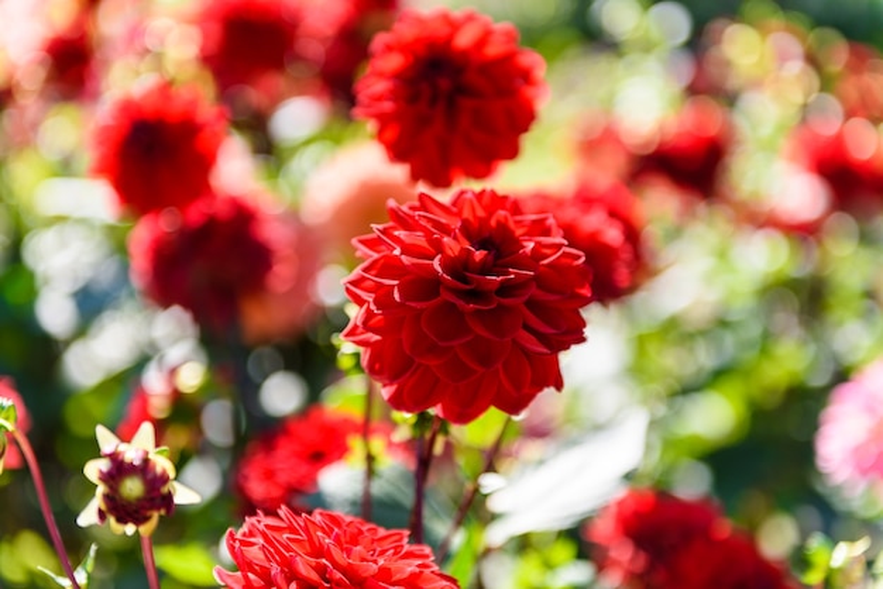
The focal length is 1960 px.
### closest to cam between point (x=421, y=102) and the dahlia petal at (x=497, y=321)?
The dahlia petal at (x=497, y=321).

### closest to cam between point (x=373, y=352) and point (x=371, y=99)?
Point (x=373, y=352).

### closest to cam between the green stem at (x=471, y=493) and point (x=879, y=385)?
The green stem at (x=471, y=493).

